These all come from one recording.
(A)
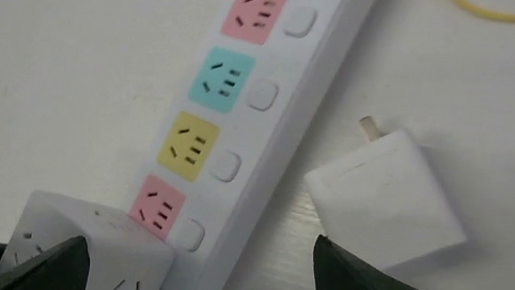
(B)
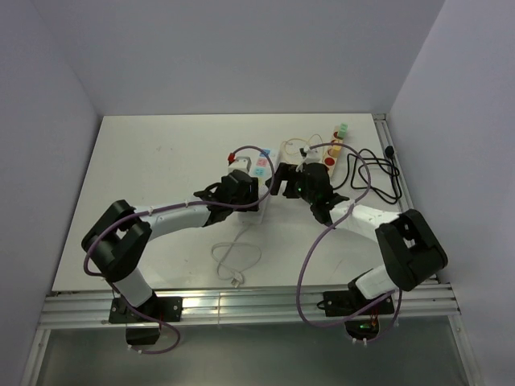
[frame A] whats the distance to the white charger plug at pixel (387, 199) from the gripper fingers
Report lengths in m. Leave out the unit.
0.091
